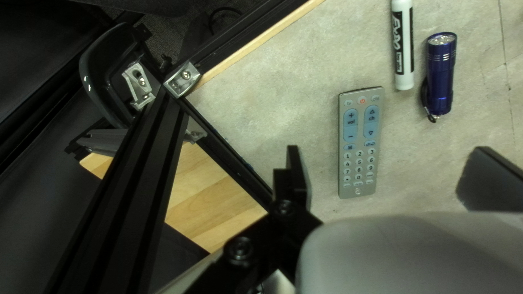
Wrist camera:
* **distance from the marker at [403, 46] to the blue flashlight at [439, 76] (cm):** 5.6
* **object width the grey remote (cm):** 4.9
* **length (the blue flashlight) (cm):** 9.8
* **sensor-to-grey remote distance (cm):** 33.7
